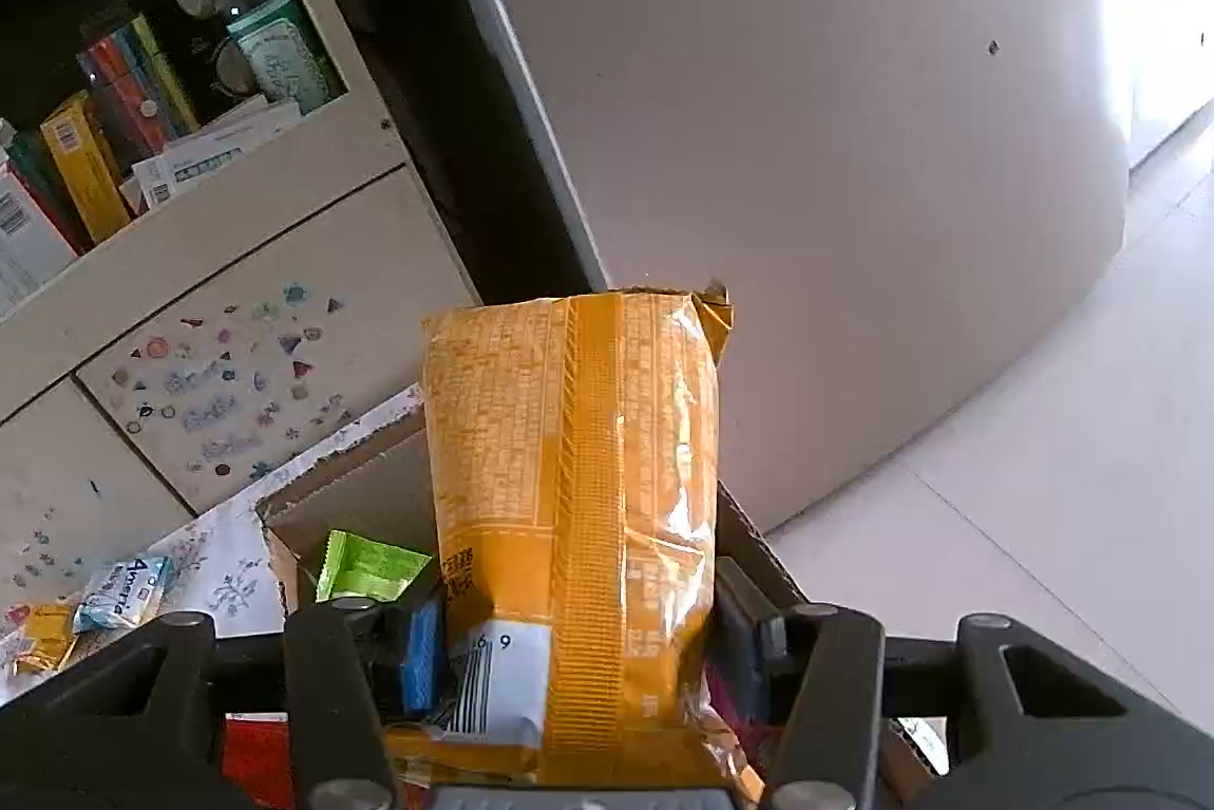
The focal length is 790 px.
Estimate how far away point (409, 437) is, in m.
0.366
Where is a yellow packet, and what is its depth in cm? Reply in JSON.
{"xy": [574, 413], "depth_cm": 13.2}
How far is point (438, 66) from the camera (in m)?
0.541
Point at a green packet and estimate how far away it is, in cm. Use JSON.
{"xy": [357, 565], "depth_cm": 35.3}
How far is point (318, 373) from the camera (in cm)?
52.2
